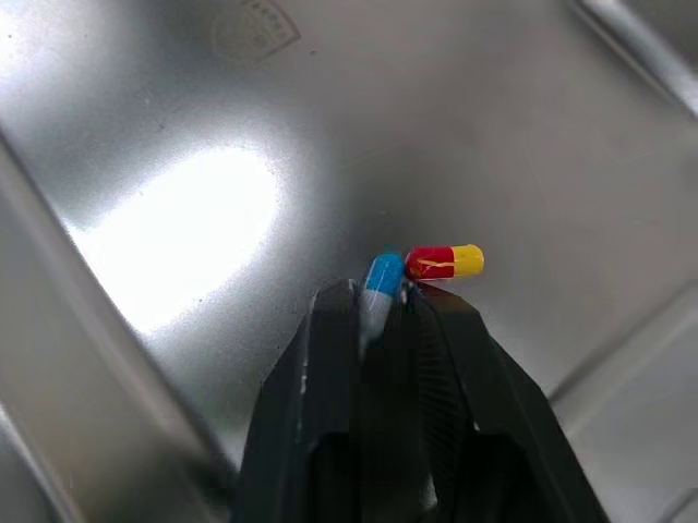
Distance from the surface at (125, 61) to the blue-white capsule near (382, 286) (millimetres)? 92
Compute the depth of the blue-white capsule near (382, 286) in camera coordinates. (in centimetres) 9.4
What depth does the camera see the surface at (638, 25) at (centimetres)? 13.5
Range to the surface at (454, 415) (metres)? 0.063
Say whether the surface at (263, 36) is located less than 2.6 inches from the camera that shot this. no
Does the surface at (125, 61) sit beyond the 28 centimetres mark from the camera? no
